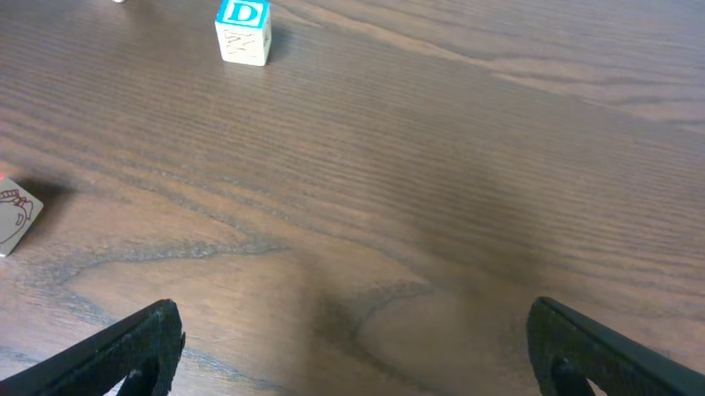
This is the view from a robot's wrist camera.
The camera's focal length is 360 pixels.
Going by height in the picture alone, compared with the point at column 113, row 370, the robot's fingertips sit higher.
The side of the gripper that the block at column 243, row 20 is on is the left.
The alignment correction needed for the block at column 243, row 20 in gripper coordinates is 0.067 m to the left and 0.079 m up.
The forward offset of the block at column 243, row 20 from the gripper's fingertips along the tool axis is 0.177 m.
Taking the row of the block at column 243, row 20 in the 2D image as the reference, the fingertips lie below it.
